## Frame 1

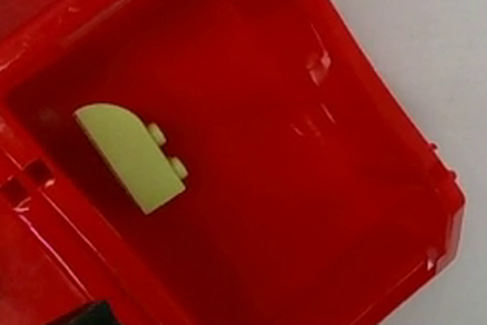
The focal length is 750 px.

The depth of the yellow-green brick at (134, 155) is 28.8 centimeters.
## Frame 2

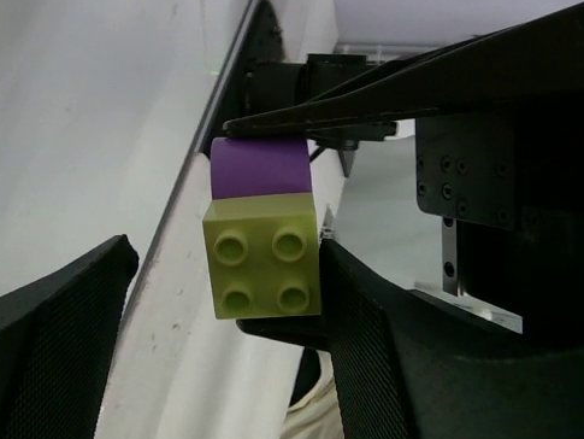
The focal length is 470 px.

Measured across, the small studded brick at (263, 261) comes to 2.9 centimeters.
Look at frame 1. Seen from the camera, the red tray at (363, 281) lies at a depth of 33.4 centimeters.
